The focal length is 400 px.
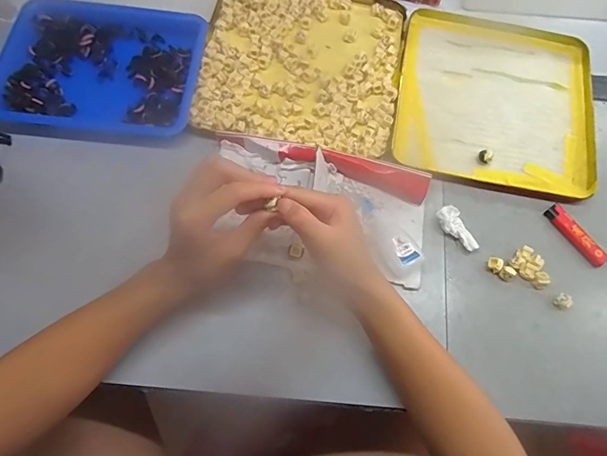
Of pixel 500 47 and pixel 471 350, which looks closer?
pixel 471 350

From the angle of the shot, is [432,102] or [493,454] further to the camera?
[432,102]

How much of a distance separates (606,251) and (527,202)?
97 mm

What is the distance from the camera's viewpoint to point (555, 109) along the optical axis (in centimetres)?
47.3

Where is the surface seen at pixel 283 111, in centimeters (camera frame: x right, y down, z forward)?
(-2.2, -13.5, 46.7)

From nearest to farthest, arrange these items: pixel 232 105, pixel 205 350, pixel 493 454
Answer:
pixel 493 454
pixel 205 350
pixel 232 105

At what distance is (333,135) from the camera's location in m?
0.46

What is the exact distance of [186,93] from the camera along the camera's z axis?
0.46 meters

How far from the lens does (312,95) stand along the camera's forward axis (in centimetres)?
48.1

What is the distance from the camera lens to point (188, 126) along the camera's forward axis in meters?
0.44

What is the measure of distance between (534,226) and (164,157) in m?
0.41

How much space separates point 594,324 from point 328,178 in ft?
1.03

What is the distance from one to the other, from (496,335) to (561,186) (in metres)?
0.19

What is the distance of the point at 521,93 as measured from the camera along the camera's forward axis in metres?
0.49

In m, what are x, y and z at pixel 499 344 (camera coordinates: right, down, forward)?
(0.198, 0.117, 0.389)

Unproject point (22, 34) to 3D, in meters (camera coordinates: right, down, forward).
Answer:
(-0.318, -0.219, 0.475)

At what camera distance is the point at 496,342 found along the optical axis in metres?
0.39

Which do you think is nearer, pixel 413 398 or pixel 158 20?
pixel 413 398

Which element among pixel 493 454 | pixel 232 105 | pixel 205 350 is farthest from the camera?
pixel 232 105

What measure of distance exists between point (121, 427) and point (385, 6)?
0.63 meters

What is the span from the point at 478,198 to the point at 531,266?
9.2cm

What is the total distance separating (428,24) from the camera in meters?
0.52

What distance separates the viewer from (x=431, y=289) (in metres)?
0.41
